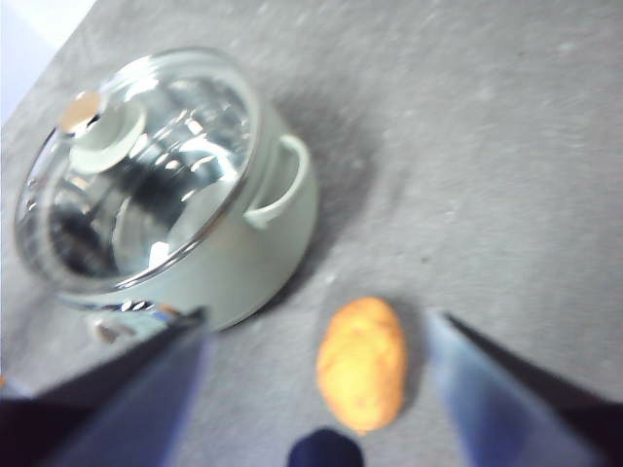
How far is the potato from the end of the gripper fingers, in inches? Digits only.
7.3

